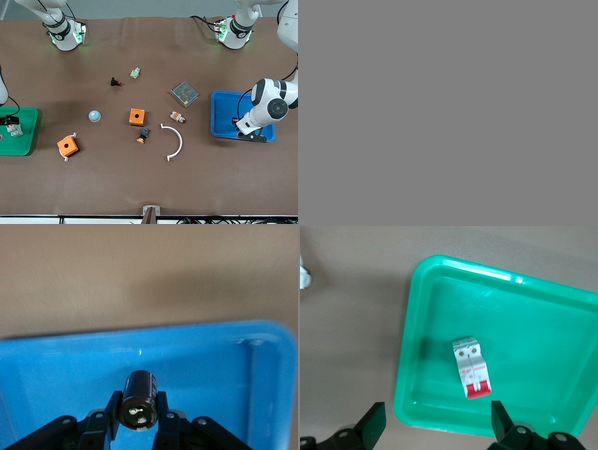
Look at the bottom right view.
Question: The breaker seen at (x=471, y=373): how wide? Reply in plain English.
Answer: About 1.4 inches across.

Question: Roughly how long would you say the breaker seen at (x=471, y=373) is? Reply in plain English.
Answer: It's about 3.4 inches long.

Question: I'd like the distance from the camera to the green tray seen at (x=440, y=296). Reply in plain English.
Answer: Approximately 10.2 inches.

